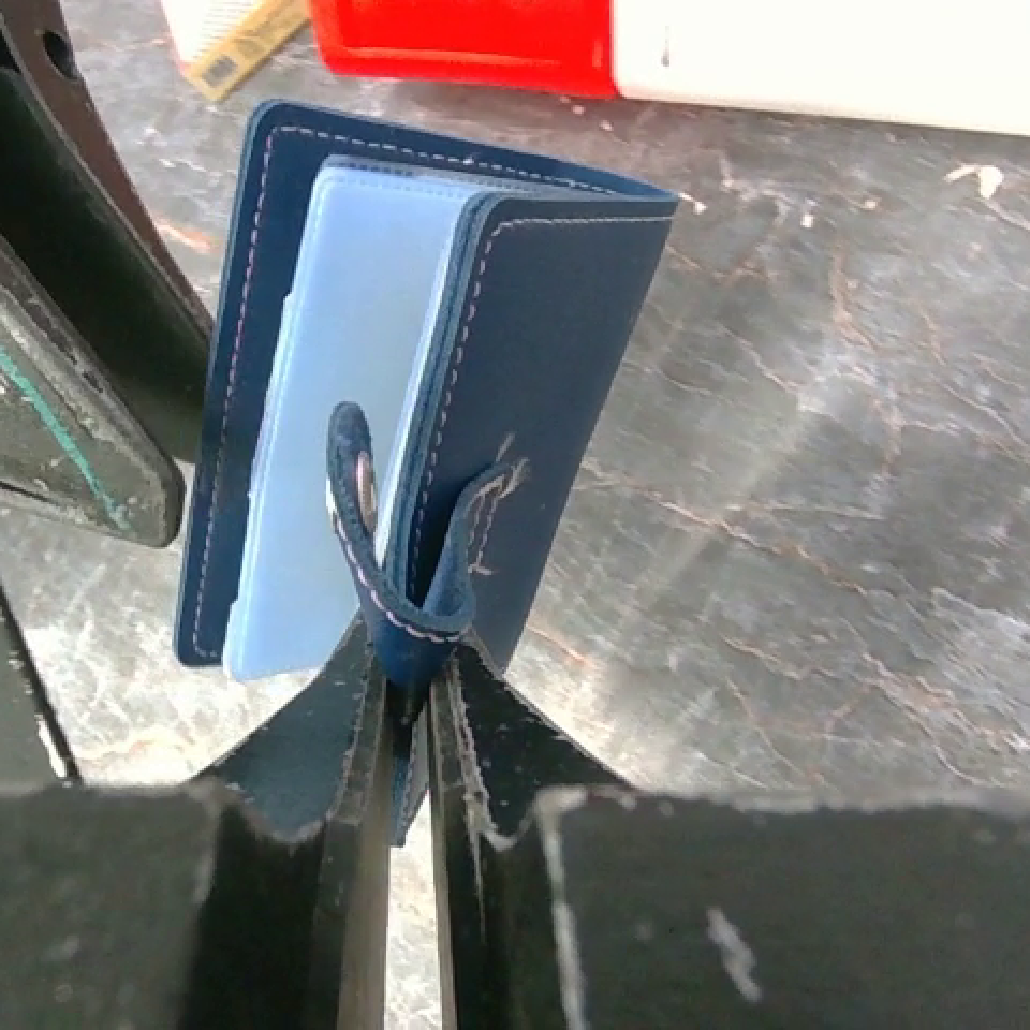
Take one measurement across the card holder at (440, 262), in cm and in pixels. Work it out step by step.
Actual size ≈ 6.5 cm
Edges: (208, 378), (580, 455)
Apparent size = √((580 − 208)² + (455 − 378)²) = 380 px
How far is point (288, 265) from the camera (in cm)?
14.6
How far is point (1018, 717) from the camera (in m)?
0.197
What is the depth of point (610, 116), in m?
0.291
